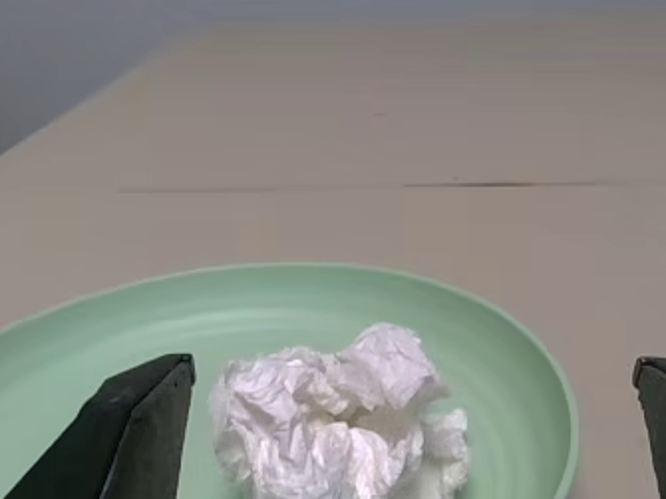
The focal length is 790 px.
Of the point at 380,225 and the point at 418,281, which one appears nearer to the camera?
the point at 418,281

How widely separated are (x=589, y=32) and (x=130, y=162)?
0.545 meters

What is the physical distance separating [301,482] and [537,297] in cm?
19.1

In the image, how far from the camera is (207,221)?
0.420 m

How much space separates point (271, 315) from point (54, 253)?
166 mm

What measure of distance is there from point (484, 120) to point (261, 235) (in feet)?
0.768

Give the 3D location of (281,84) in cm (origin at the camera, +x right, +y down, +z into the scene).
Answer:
(-4.6, -14.9, 72.0)

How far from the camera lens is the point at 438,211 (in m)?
0.408

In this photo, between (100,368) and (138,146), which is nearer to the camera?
(100,368)

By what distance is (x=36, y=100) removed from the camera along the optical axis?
4.813 ft

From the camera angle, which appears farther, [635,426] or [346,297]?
[346,297]

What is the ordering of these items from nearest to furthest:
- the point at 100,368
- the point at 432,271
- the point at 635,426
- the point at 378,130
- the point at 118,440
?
the point at 118,440 < the point at 635,426 < the point at 100,368 < the point at 432,271 < the point at 378,130

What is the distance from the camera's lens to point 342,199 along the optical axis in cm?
43.4

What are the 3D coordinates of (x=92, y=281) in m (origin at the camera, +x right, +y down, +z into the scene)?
(-0.111, 0.015, 0.361)

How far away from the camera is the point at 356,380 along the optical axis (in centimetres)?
17.1

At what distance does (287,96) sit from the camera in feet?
2.197

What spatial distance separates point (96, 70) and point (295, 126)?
963mm

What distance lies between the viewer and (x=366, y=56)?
80.6cm

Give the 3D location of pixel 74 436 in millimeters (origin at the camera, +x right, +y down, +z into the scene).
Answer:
(-30, 22, 91)

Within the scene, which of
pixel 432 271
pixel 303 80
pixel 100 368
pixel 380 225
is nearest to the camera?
pixel 100 368

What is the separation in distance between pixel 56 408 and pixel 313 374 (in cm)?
11.7

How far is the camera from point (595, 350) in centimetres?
27.7

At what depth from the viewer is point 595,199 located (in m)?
0.409
